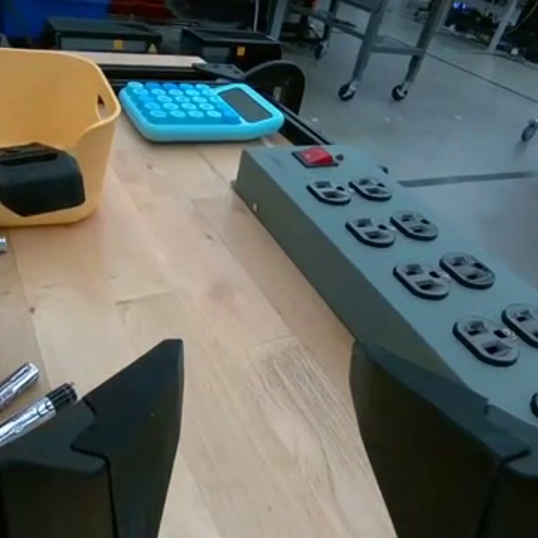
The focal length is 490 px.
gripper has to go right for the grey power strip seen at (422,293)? Yes.
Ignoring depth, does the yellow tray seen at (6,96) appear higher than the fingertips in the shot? Yes.
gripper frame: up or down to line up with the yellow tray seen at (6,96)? In the end effector's frame, pointing straight at the yellow tray seen at (6,96) requires the gripper to move up.
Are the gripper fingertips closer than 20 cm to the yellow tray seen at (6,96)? No.
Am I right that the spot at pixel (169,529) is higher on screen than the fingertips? No.
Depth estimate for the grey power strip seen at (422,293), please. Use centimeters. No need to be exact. The grey power strip seen at (422,293) sits about 27 cm away.
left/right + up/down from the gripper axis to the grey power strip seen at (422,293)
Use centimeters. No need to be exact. The sideways and vertical offset from the gripper's axis to the grey power strip seen at (422,293) is 10 cm right and 5 cm down.
